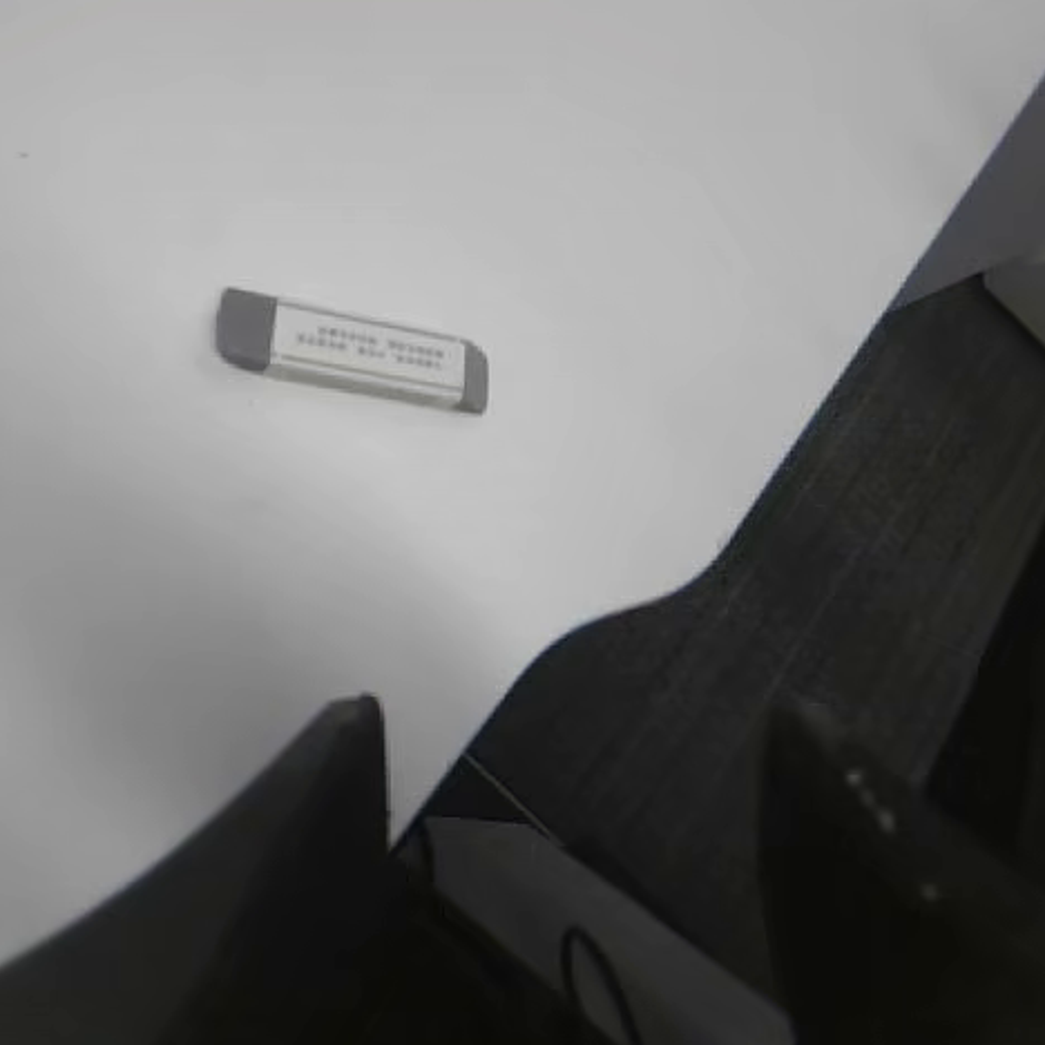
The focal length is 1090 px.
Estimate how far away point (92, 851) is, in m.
0.209
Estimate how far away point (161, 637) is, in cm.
22.2
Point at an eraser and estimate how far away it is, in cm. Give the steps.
Pixel: (353, 351)
Edge pixels: (216, 323), (488, 385)
Apparent span = √((488 − 216)² + (385 − 323)²) = 279 px
True span ≈ 6.4 cm
Depth = focal length × true span / apparent span = 1090 × 6.4 / 279 = 25.0 cm
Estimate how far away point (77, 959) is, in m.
0.072
